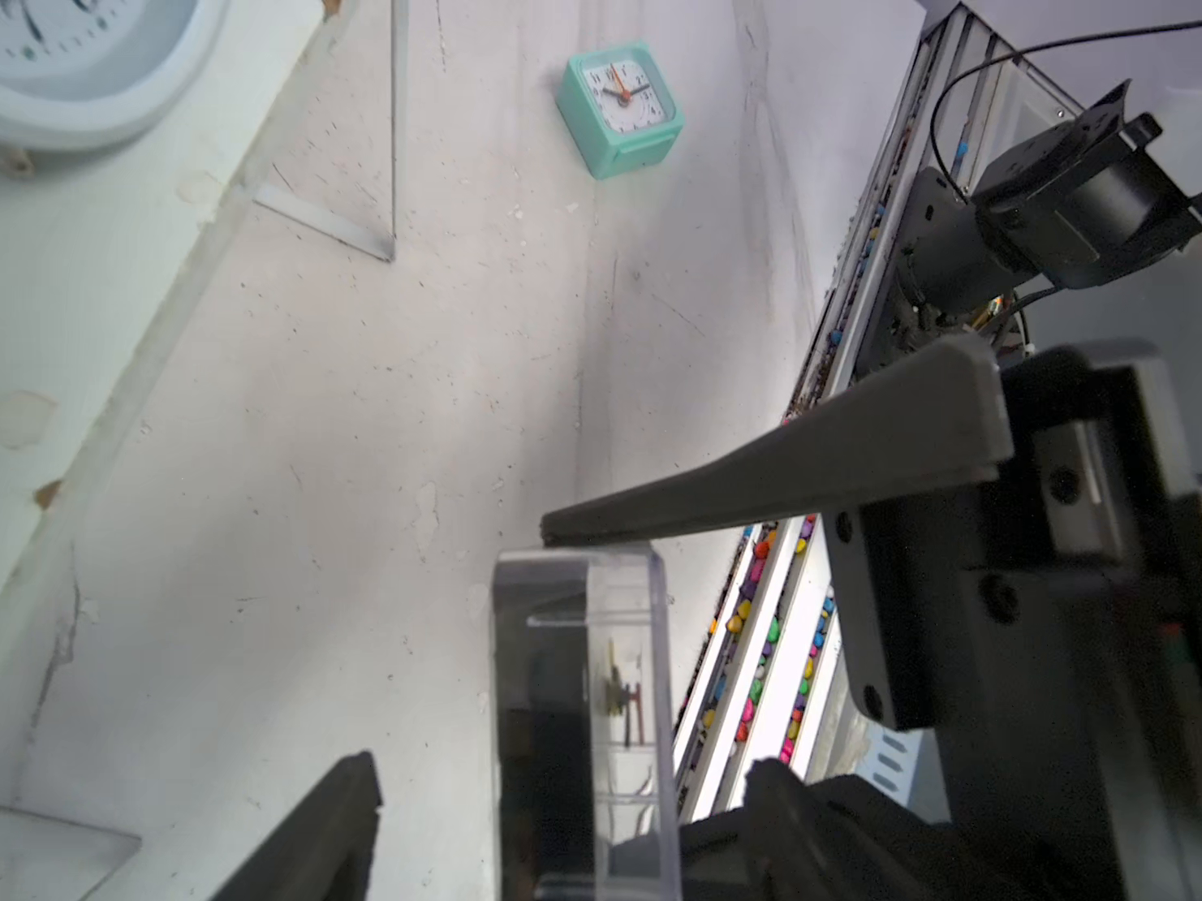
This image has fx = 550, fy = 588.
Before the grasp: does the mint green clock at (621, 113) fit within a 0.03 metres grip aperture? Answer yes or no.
no

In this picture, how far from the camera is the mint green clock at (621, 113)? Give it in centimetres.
The depth is 34.1 centimetres.

